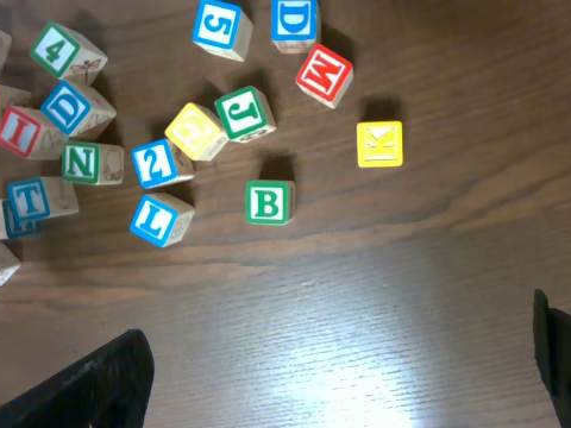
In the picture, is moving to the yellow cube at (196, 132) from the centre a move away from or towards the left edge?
Towards

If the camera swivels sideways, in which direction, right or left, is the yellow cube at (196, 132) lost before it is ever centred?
Right

